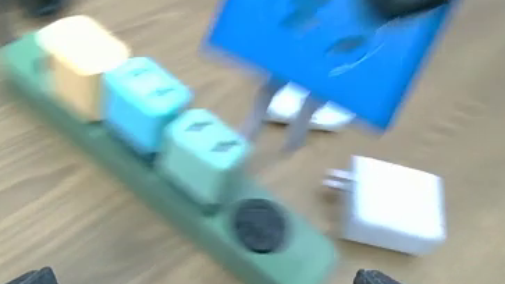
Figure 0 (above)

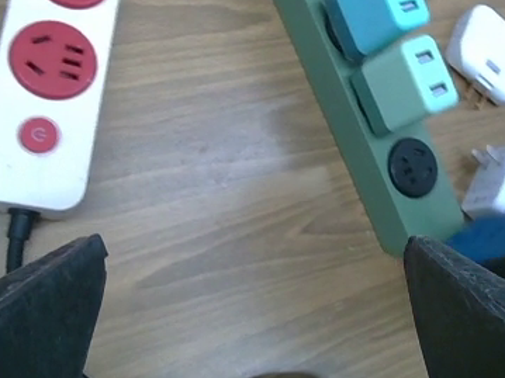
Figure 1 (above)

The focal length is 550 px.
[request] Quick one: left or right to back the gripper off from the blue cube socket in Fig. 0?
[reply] Right.
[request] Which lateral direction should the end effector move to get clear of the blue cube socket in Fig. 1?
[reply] Left.
